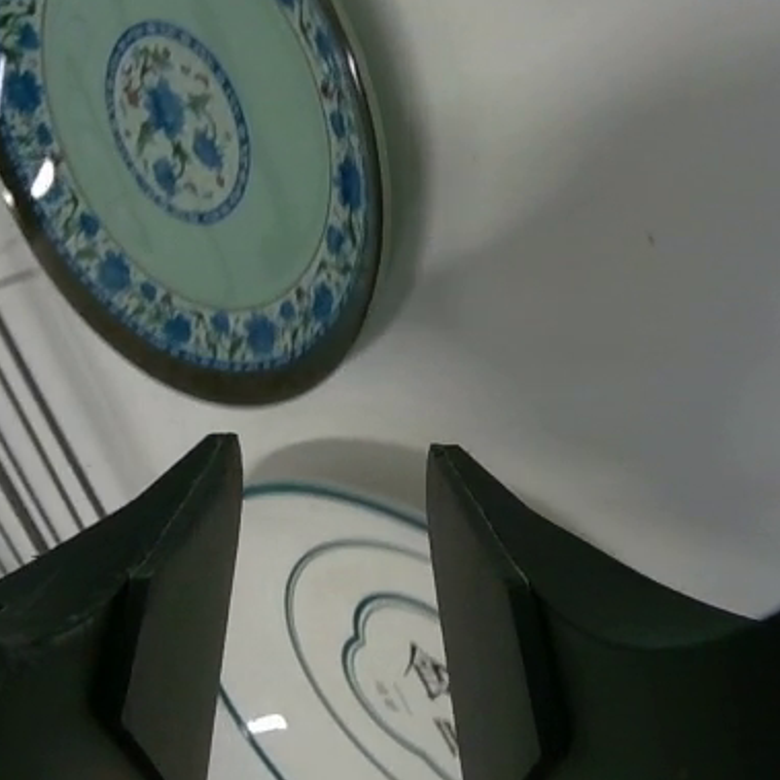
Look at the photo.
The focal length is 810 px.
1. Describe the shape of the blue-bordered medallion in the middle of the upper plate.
Oval
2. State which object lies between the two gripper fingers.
The white plate with dark teal lines
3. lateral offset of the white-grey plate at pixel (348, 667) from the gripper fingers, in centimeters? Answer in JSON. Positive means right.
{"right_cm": 0.5}
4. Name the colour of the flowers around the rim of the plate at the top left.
The flowers around the rim are blue.
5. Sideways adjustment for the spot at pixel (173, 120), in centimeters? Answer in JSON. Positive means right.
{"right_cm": -4.1}
